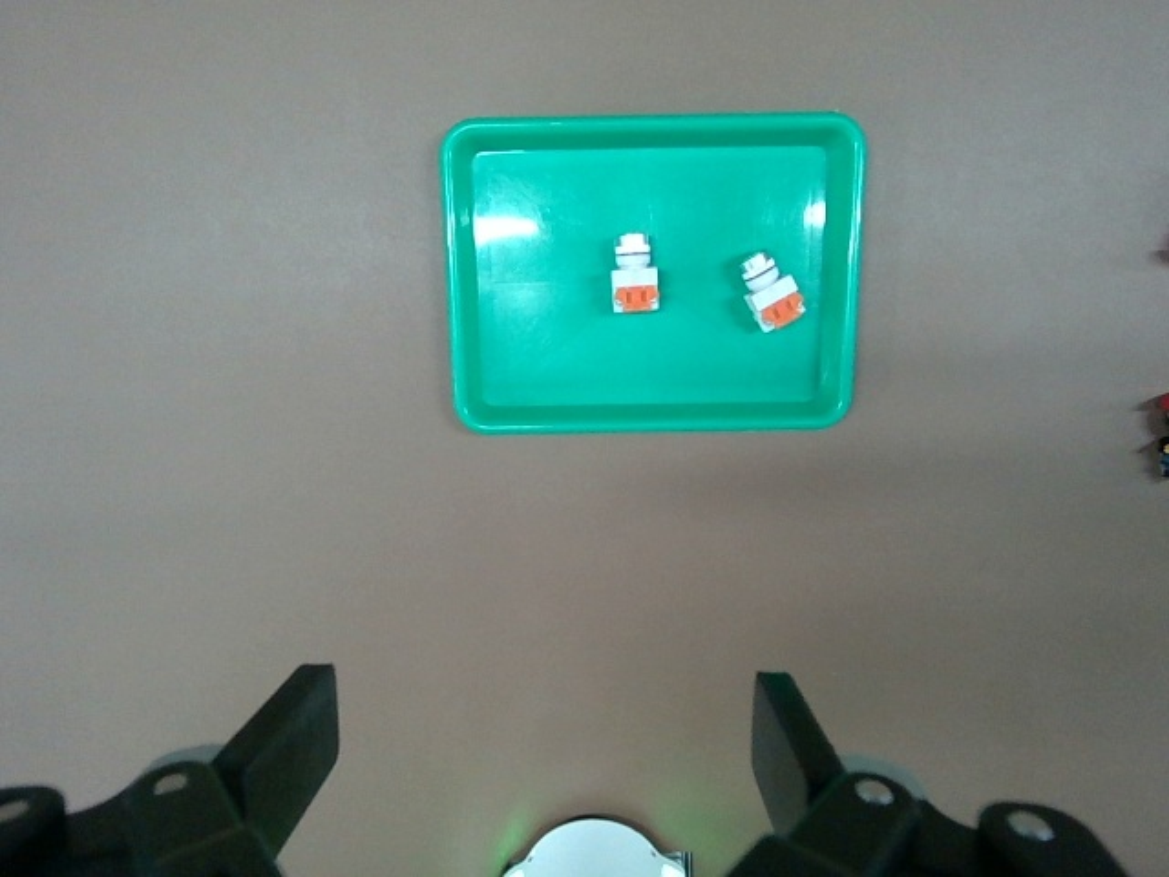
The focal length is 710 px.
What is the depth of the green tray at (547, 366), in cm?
58.0
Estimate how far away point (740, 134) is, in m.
0.564
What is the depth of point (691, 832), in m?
0.724
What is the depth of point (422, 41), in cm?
56.1
